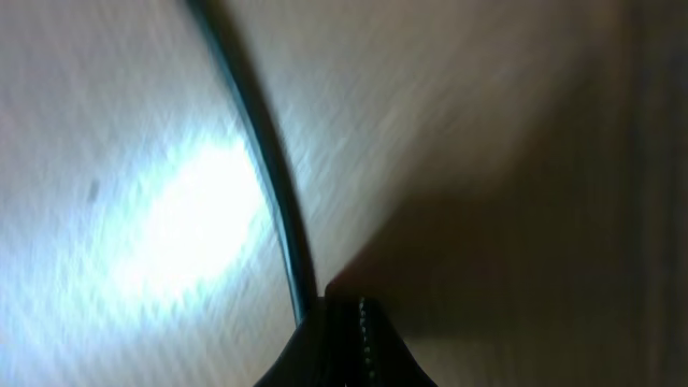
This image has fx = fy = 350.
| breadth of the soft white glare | 3cm |
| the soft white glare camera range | 9cm |
